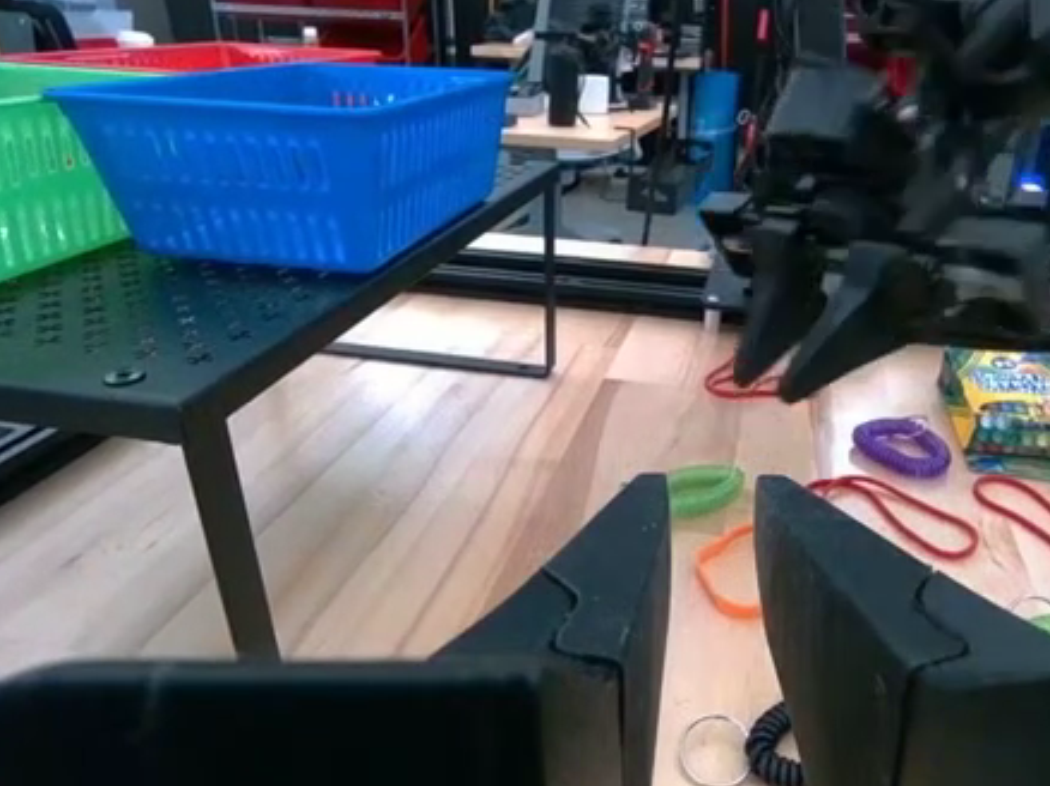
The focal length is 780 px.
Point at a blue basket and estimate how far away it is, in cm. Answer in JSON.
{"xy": [284, 166], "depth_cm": 24.3}
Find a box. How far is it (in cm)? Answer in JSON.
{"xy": [1029, 425], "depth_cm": 43.0}
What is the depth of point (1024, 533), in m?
0.376
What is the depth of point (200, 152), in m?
0.244
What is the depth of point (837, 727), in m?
0.074
